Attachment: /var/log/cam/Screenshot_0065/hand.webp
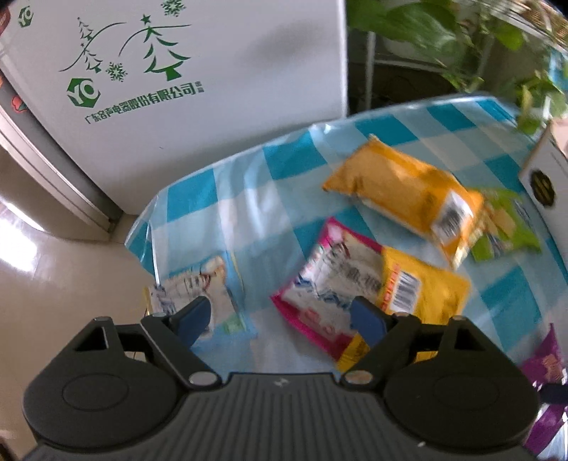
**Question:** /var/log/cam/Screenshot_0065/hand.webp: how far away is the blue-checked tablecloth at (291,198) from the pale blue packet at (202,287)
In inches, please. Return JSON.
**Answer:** {"estimate_in": 4.1}

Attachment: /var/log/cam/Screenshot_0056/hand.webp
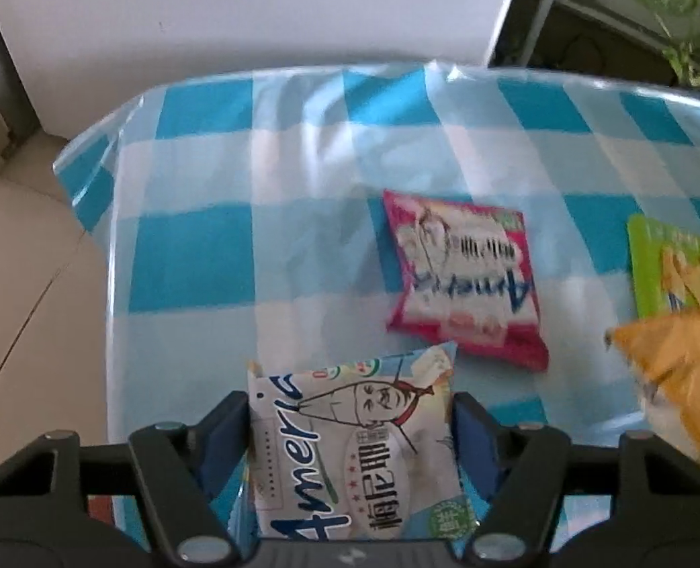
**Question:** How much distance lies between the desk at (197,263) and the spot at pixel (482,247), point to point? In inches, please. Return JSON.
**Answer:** {"estimate_in": 5.0}

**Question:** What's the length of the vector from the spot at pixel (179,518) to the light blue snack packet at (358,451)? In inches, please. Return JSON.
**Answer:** {"estimate_in": 2.9}

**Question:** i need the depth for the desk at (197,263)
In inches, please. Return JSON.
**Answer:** {"estimate_in": 8.4}

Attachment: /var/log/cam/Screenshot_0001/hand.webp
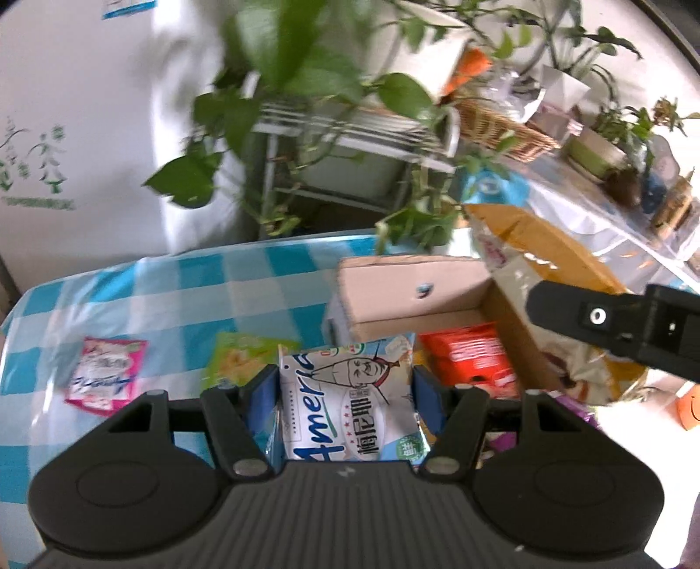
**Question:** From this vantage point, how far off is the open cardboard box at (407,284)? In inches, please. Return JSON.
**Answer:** {"estimate_in": 11.8}

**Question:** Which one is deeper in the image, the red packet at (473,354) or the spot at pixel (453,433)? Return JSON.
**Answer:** {"estimate": "red packet at (473,354)"}

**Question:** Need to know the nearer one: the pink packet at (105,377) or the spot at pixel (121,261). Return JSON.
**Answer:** {"estimate": "pink packet at (105,377)"}

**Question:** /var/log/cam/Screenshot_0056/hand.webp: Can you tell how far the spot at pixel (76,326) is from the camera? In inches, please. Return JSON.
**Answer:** {"estimate_in": 19.1}

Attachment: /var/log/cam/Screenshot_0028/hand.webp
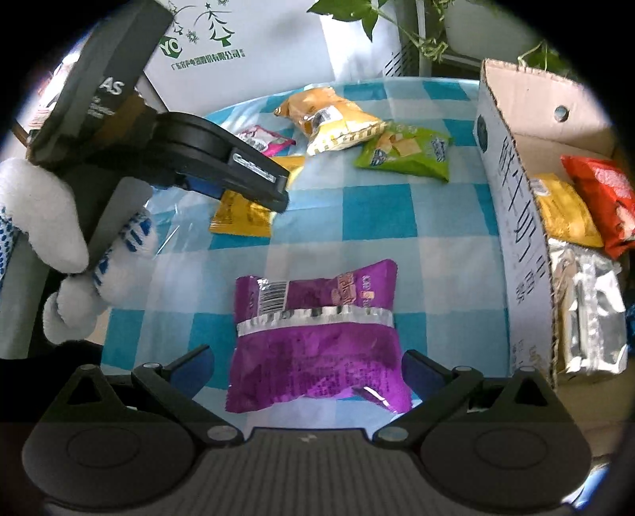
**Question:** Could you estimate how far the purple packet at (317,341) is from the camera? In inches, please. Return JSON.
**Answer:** {"estimate_in": 4.8}

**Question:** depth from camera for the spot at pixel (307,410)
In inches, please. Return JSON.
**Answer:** {"estimate_in": 6.6}

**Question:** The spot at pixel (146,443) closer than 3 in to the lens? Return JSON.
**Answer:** {"estimate": true}

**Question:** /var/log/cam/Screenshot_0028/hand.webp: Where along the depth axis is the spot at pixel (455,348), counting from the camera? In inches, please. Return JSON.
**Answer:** {"estimate_in": 6.4}

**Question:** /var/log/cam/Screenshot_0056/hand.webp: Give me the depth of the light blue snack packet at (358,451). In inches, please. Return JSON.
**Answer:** {"estimate_in": 5.2}

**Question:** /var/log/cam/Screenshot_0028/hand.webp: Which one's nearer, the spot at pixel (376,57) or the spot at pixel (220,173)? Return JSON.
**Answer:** {"estimate": "spot at pixel (220,173)"}

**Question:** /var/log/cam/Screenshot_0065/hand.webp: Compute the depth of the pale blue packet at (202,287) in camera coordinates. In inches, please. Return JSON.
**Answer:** {"estimate_in": 7.0}

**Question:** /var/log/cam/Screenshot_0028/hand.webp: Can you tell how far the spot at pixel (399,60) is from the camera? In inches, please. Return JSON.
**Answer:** {"estimate_in": 18.9}

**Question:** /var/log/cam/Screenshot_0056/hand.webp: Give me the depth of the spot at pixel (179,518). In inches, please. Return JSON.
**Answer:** {"estimate_in": 2.6}

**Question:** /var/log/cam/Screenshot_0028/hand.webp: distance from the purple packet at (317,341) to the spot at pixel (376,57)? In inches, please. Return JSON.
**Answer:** {"estimate_in": 19.6}

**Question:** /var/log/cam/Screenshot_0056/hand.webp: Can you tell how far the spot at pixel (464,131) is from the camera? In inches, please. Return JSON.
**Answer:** {"estimate_in": 11.0}

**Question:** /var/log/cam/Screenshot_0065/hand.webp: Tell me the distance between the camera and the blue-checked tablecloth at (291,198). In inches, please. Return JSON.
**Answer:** {"estimate_in": 8.9}

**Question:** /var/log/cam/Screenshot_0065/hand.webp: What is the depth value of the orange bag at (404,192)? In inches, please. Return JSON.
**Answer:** {"estimate_in": 6.5}

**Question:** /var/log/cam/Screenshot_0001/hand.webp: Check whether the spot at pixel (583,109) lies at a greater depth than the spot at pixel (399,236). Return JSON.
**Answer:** {"estimate": true}

